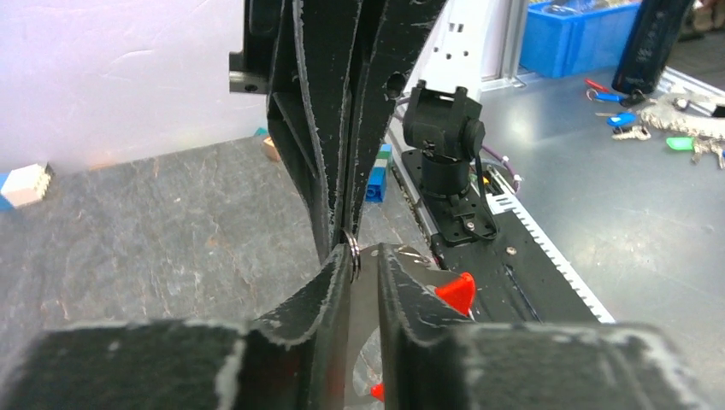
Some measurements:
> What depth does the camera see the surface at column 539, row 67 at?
approximately 72.6 cm
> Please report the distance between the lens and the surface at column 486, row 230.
approximately 44.0 cm
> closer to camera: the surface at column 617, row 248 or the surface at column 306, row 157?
the surface at column 306, row 157
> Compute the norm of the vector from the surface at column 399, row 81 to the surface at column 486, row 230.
approximately 33.9 cm
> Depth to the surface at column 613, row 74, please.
approximately 70.5 cm
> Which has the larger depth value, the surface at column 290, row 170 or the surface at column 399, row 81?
the surface at column 290, row 170
